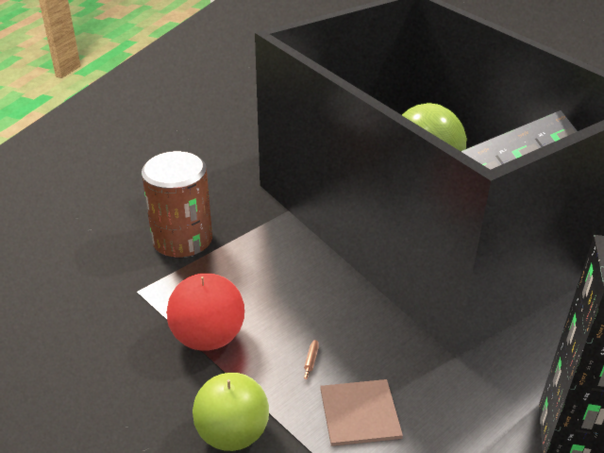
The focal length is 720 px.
Q: Compute the depth of pixel column 88, row 452 in camera coordinates.
A: Around 653 mm.
Q: how far away is the plug seen at column 310, row 358 from the camera in this shot
A: Roughly 730 mm from the viewpoint.
Q: how far the tile seen at column 360, row 412 from the can seen at column 177, row 204
A: About 312 mm, straight-line.
Q: Where along the depth axis is the can seen at column 177, row 204, counting from the camera?
A: About 817 mm from the camera.
Q: Guess how far pixel column 480, row 227 is from the lens.
A: The depth is 642 mm.
